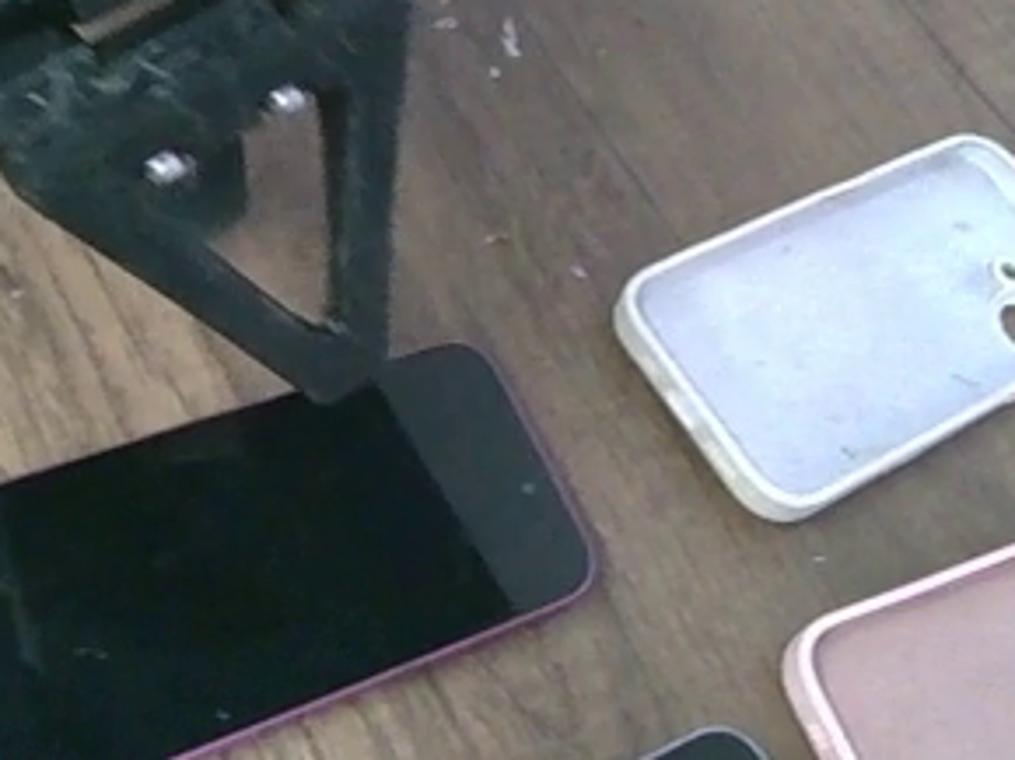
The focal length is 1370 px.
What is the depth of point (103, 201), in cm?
20.2
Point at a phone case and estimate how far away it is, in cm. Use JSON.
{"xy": [820, 344], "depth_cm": 37.2}
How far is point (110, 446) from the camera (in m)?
0.317
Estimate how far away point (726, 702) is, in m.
0.318
